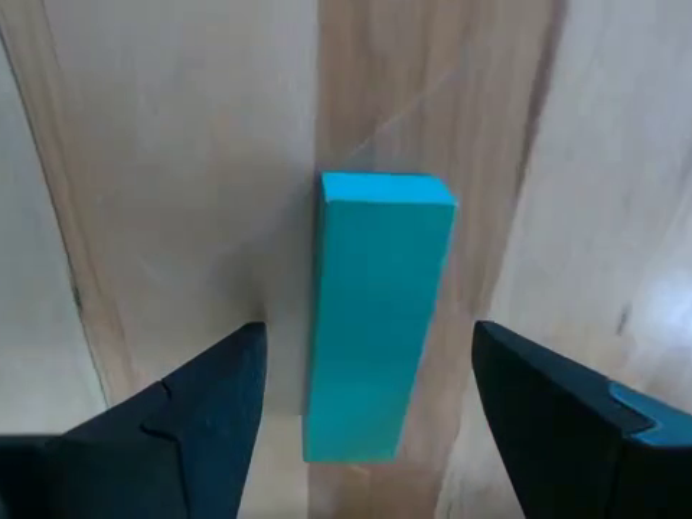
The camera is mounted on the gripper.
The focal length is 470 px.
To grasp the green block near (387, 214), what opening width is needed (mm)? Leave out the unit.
24
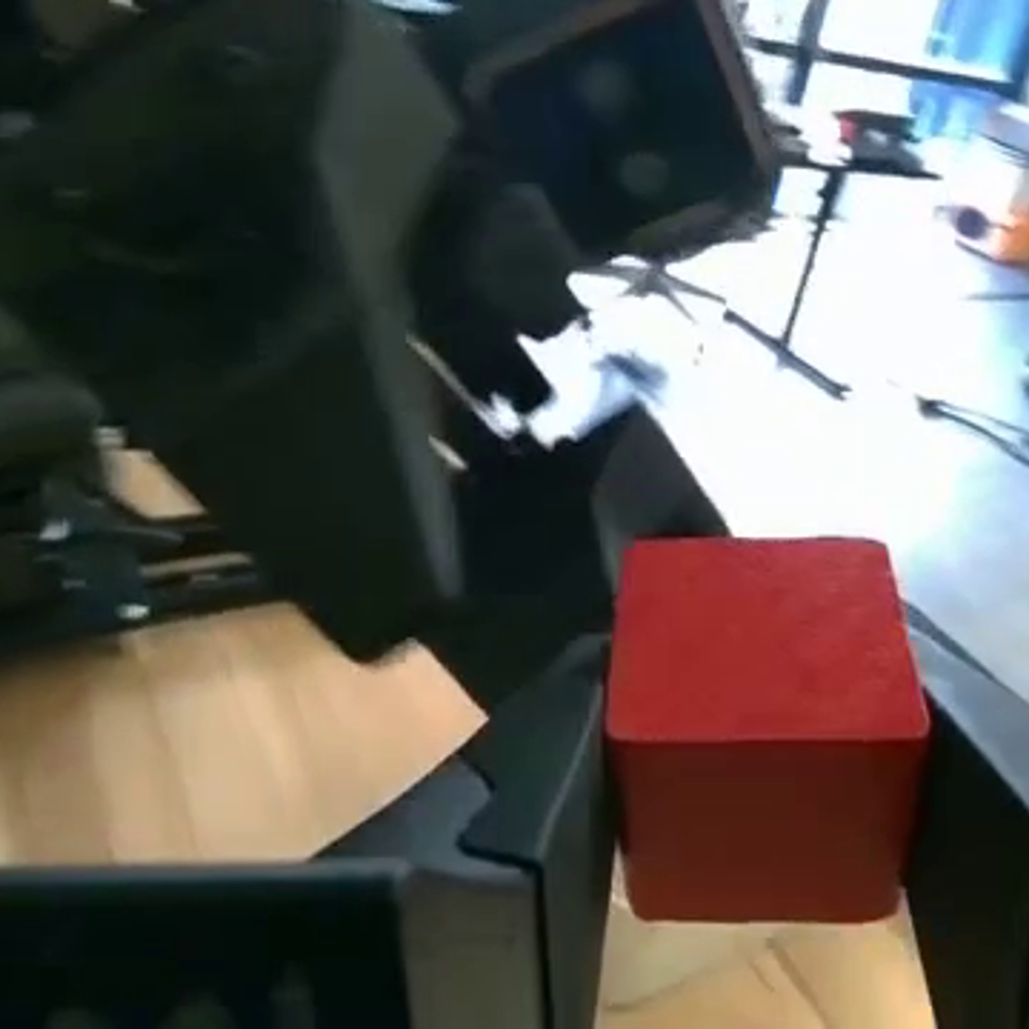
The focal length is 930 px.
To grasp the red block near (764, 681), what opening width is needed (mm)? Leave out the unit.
29
